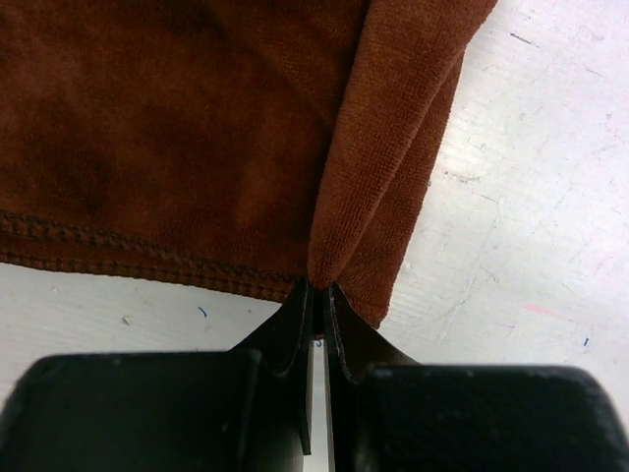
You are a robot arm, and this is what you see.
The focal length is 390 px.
The depth gap between the surface at x=190, y=171 and the farther surface at x=586, y=291 is 3 cm.
The depth of the surface at x=535, y=57 is 15 cm.
The estimated depth of the surface at x=340, y=191 from the camera is 14 cm.
